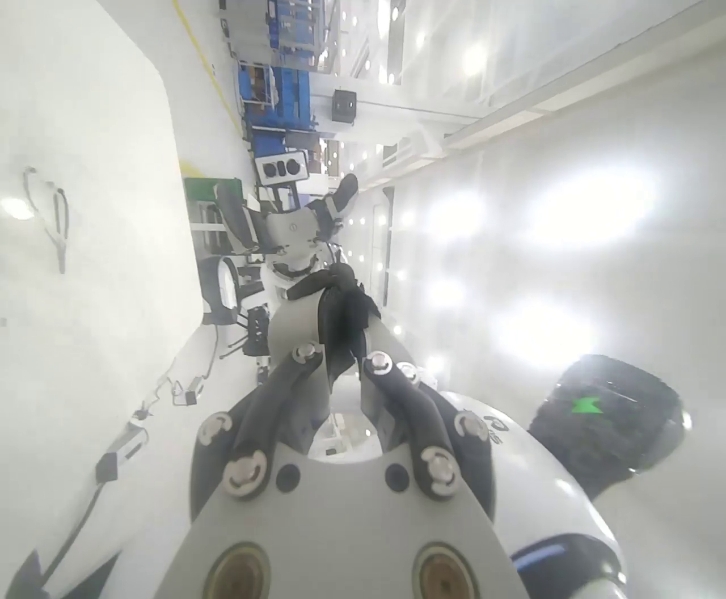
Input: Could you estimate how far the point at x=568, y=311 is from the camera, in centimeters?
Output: 221.9 cm.
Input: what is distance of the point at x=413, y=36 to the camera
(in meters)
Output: 4.574 m.
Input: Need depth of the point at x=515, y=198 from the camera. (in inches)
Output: 109.4 in.
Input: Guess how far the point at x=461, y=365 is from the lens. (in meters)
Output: 4.066 m.
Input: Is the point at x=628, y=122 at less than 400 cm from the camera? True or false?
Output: True.
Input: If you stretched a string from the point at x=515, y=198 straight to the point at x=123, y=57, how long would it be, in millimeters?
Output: 3302 mm.
